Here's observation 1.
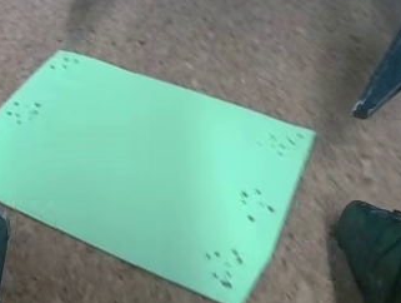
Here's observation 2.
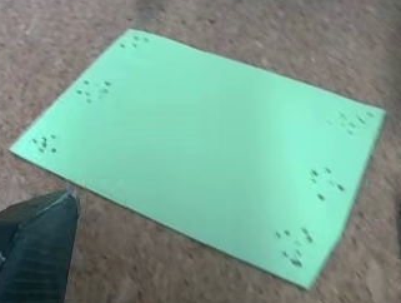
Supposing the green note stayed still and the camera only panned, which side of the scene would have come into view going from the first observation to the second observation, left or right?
left

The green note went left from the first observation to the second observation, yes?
no

